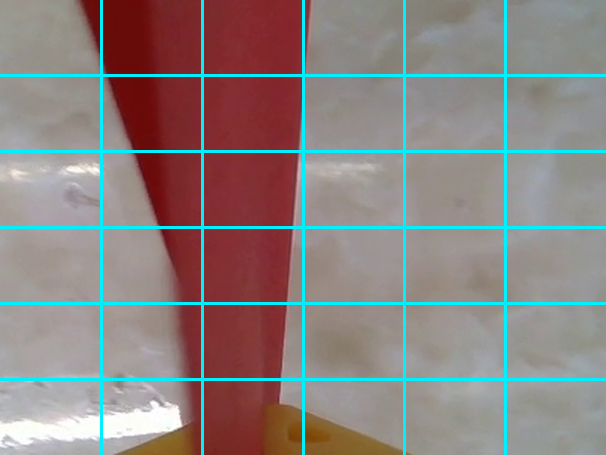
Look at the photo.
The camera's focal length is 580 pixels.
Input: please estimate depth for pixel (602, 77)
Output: 26.0cm.
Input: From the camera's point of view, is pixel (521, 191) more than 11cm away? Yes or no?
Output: Yes.
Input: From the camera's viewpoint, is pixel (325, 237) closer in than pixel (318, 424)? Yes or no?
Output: No.
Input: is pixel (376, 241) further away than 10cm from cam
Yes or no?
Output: Yes.
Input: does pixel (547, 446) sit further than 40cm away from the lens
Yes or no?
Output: No.
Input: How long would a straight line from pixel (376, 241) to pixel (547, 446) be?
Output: 13.1cm.
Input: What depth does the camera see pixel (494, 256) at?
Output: 25.5cm.
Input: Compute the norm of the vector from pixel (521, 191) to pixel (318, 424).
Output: 19.9cm.
